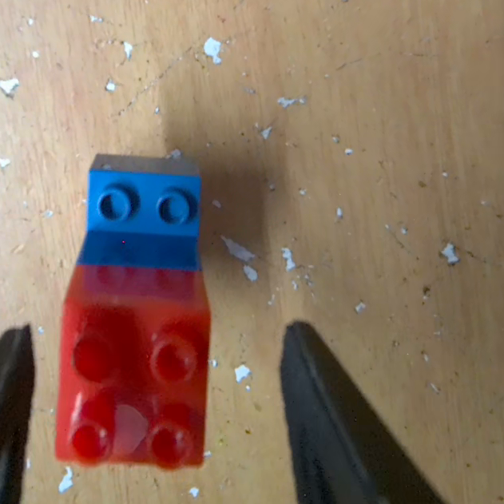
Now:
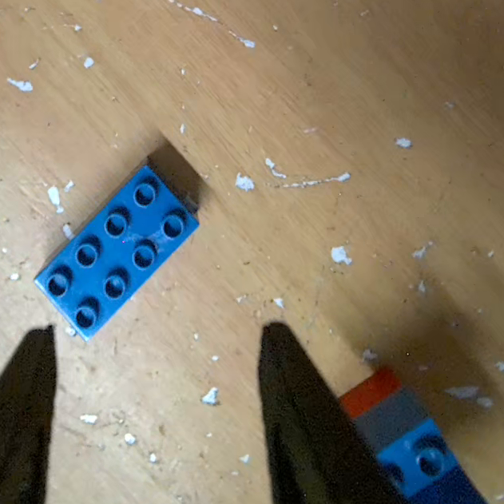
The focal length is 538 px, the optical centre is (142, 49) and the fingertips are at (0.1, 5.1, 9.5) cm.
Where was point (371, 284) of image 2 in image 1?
[222, 96]
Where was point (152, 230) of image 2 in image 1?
out of view
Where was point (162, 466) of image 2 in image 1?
out of view
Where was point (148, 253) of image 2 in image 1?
out of view
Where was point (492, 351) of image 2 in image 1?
[288, 234]
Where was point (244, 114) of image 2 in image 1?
out of view
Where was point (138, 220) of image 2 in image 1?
out of view
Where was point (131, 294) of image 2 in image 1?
out of view
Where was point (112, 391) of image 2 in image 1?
out of view
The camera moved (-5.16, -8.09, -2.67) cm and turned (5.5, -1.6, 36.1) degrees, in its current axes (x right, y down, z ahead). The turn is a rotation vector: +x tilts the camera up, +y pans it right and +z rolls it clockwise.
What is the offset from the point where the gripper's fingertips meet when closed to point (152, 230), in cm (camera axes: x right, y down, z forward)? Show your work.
Match in image 1: out of view, so can't triangulate
Depth ≈ 21.4 cm
Right of the camera ≈ 0.4 cm
Down from the camera ≈ 6.7 cm
From the fingertips = (right, down, depth) − fingertips = (0.4, 6.7, 21.4) − (0.1, 5.1, 9.5) = (0.3, 1.6, 11.9) cm
Would the fingertips close on that exact spot? no
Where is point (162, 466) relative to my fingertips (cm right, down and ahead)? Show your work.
Match in image 1: out of view, so can't triangulate
Depth ≈ 23.0 cm
Right of the camera ≈ 0.8 cm
Down from the camera ≈ 16.6 cm
From the fingertips = (right, down, depth) − fingertips = (0.8, 16.6, 23.0) − (0.1, 5.1, 9.5) = (0.7, 11.5, 13.5) cm
Would the fingertips close on that exact spot? no
